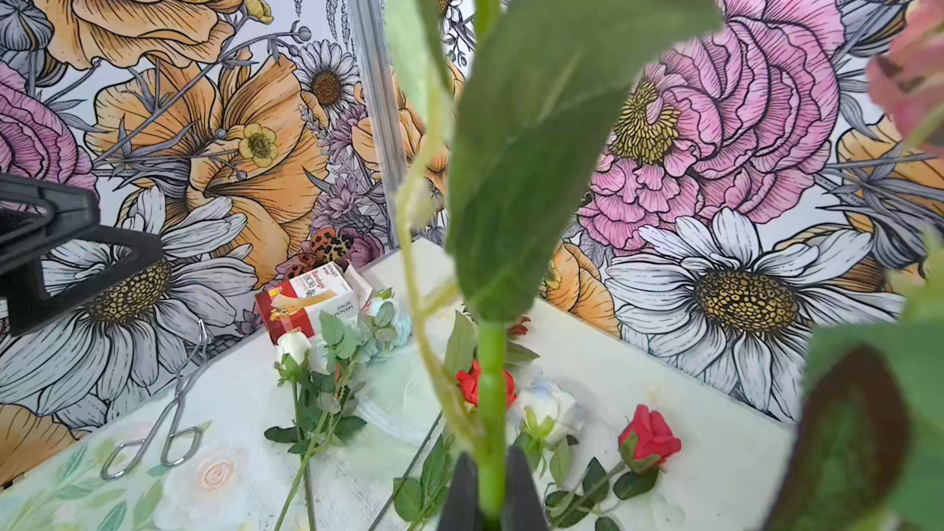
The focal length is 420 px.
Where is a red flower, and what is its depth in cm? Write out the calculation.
Pixel: (653, 446)
Opposite edges: (622, 453), (666, 422)
Size in the image = √((666 − 622)² + (453 − 422)²) = 54 px
True size ≈ 5.7 cm
Distance from the camera = focal length × true size / size in the image = 420 × 5.7 / 54 = 44.3 cm
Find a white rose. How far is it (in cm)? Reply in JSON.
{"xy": [543, 396], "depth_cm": 48.6}
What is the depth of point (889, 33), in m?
0.330
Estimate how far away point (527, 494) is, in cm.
7.9
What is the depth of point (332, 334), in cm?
56.6
